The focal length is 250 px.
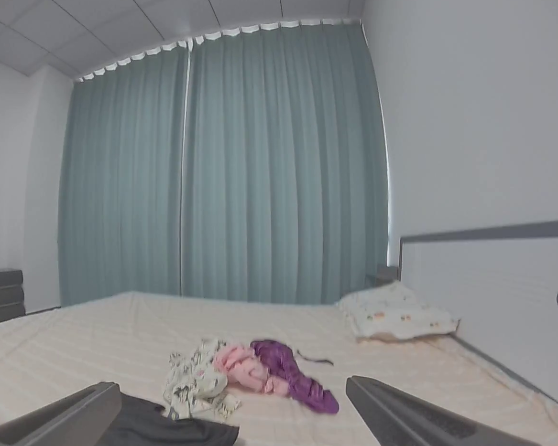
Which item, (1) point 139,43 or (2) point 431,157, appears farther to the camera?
(1) point 139,43

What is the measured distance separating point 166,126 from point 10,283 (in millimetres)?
2202

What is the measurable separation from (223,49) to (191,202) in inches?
61.28

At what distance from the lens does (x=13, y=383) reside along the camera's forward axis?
0.314 metres

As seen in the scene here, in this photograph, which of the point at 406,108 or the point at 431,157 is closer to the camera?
the point at 431,157

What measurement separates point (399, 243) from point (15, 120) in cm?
402.4

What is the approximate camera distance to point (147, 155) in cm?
212.0

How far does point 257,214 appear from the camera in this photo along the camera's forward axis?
6.579 feet

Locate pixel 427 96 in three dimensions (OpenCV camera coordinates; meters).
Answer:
(0.833, -0.703, 1.250)

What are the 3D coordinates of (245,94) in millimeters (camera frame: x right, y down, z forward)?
(-258, -1148, 2105)

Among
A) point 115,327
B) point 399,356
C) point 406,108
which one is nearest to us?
point 399,356

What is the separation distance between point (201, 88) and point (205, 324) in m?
2.080

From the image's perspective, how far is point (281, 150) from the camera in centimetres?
203.7

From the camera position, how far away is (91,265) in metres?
2.061

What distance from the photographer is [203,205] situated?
2.042m

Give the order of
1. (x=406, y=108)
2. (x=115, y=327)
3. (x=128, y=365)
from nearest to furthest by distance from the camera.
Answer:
(x=128, y=365) → (x=115, y=327) → (x=406, y=108)

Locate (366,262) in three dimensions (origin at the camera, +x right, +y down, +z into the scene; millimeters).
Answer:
(701, 296, 1950)

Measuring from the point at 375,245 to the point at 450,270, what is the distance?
918 millimetres

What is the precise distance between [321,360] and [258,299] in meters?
1.245

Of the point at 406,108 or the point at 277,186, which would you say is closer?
the point at 406,108

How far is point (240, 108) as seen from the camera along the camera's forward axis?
2095 mm

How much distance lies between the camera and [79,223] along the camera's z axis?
2104 millimetres

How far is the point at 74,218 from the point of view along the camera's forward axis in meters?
2.109
